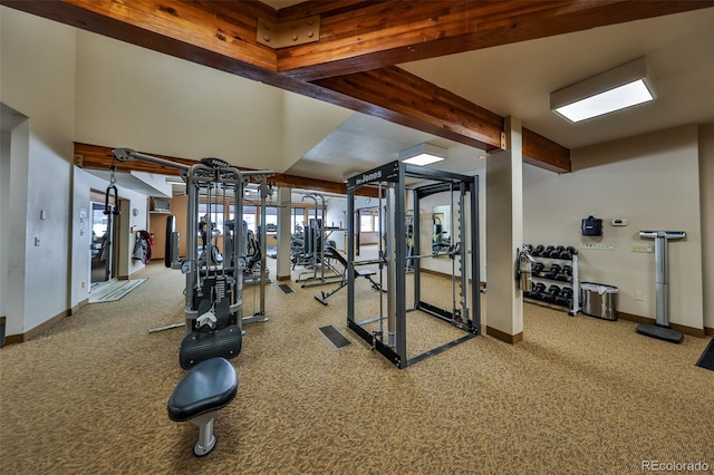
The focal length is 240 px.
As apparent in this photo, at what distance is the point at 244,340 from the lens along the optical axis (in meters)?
3.10

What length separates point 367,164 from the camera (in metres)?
5.16

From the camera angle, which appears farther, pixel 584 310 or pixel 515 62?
pixel 584 310

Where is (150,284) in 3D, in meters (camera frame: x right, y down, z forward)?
(-5.07, 1.16, 5.96)

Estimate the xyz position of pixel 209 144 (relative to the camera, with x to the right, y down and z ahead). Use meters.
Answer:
(-2.93, -1.85, 4.83)

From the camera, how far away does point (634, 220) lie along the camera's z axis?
3.62 meters

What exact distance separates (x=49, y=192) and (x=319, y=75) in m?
4.26

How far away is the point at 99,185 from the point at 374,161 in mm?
5775

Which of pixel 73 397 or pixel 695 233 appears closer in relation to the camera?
pixel 73 397

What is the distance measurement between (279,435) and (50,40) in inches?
219

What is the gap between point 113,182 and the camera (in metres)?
2.96

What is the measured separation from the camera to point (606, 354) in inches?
107

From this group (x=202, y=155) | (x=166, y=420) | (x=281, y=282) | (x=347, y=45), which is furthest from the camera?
(x=281, y=282)

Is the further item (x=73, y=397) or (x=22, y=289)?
(x=22, y=289)

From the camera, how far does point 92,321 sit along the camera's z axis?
3.60 meters

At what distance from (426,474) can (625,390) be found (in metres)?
2.04

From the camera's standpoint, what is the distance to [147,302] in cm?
457

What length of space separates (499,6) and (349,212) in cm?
268

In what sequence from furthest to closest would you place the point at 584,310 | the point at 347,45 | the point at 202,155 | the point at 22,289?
the point at 202,155 → the point at 584,310 → the point at 22,289 → the point at 347,45

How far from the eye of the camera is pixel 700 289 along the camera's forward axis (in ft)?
10.3

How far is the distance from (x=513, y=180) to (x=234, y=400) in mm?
3693

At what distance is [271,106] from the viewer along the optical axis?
17.4 feet

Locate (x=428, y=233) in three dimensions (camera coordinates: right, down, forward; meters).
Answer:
(2.13, -0.12, 7.22)
